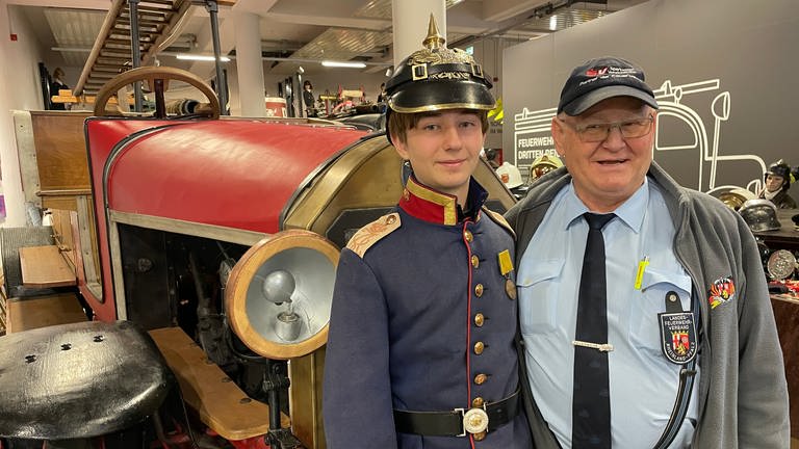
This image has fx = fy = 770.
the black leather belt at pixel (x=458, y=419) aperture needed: 0.05 m
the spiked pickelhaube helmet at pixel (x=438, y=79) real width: 0.17 m
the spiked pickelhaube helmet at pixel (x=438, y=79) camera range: 1.32 m
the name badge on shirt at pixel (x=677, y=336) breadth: 0.06 m
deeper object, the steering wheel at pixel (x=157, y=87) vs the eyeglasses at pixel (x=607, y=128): the steering wheel
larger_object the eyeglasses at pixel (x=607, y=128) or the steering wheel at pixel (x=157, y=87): the steering wheel
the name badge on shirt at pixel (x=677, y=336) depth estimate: 1.35 m
